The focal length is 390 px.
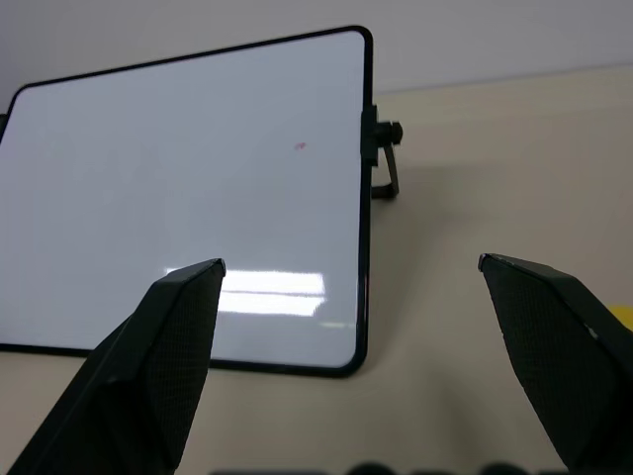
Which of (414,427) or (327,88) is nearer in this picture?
(414,427)

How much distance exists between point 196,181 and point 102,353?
0.553ft

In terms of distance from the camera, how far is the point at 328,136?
0.21 meters

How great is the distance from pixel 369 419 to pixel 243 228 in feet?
0.36

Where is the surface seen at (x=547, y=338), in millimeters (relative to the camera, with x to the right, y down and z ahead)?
(46, 20, 75)

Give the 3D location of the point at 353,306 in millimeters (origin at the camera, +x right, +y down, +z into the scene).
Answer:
(19, 31, 177)

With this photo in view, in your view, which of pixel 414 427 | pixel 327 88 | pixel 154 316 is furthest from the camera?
pixel 327 88

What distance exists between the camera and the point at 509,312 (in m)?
0.09

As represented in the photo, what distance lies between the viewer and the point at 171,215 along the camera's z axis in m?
0.22

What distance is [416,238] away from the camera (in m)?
0.25

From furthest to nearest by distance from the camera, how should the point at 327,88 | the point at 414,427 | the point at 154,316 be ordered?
the point at 327,88, the point at 414,427, the point at 154,316

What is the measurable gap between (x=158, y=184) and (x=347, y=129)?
113mm

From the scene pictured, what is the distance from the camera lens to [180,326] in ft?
0.24

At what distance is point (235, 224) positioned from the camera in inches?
8.14

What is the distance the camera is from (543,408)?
0.08 meters

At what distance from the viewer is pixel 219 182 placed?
217 mm

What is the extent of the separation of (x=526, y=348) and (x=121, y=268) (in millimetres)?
203

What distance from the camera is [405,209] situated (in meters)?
0.27

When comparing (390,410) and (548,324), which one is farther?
(390,410)

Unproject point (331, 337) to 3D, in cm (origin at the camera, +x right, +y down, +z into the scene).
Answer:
(0.9, 4.5, 17.3)

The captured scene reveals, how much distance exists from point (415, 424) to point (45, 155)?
11.04 inches

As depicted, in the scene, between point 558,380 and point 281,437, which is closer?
point 558,380

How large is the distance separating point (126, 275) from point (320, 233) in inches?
4.40
